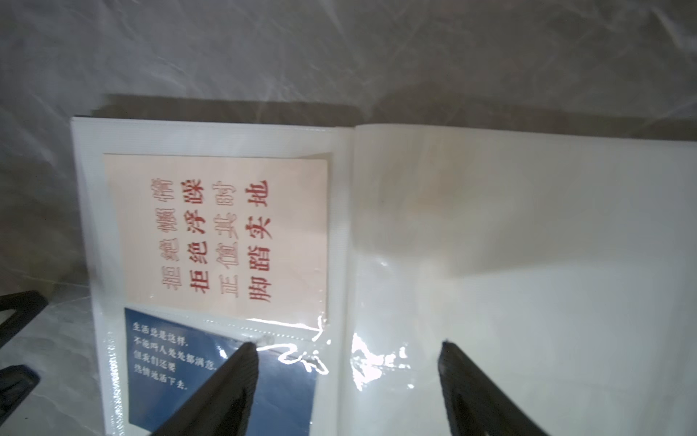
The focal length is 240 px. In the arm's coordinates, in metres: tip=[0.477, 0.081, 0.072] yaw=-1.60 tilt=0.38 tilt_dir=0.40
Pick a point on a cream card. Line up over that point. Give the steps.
Cream card: pixel (221, 221)
Where the gripper would land: (362, 297)
Error right in the image ≈ -0.083 m
Error up in the image ≈ 0.041 m
Image right, in the arm's axes = (cos(yaw), sin(yaw)) = (cos(-1.60), sin(-1.60)) = (-0.029, -1.000)
Image up, in the arm's axes = (-sin(yaw), cos(yaw)) = (1.000, -0.029)
Move = error right * image right + error up * image up = -0.083 * (-0.029, -1.000) + 0.041 * (1.000, -0.029) = (0.043, 0.082) m
New position = tip + move = (0.477, 0.081) + (0.043, 0.082) = (0.520, 0.163) m
Length of the move = sqrt(0.043^2 + 0.082^2) = 0.093 m
Lined up before the move (within 0.02 m)? 0.093 >= 0.02, so no
